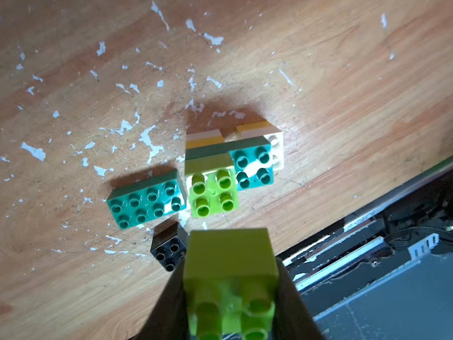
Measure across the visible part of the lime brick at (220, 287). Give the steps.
Physical span ≈ 3.1 cm
Edge pixels: (184, 289), (277, 286)
Span in the image = √((277 − 184)² + (289 − 286)²) = 93 px
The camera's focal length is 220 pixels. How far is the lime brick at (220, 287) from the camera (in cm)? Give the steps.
Depth = focal length × physical span / span in the image = 220 × 3.1 / 93 = 7.3 cm
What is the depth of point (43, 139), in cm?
18.8
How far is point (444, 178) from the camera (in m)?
0.280
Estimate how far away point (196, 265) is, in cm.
7.5
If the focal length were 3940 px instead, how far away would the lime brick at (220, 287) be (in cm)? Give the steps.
Depth = focal length × physical span / span in the image = 3940 × 3.1 / 93 = 131.3 cm
